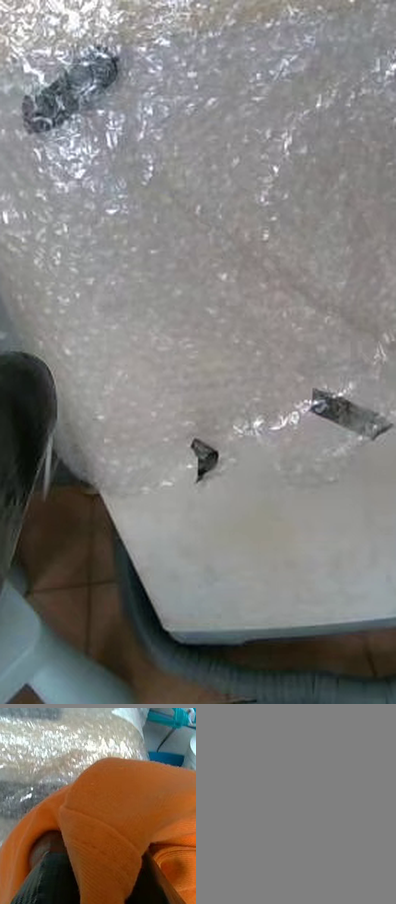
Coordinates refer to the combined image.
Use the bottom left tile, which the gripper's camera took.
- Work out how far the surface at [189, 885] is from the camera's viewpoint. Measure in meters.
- Approximately 0.097 m.
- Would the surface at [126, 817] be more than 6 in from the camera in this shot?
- no
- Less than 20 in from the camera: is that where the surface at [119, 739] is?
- yes
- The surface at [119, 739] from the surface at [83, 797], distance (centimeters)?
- Just about 22.2 cm.
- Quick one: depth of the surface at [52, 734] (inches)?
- Around 10.5 in.
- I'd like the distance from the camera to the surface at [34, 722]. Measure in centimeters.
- The depth is 26.5 cm.
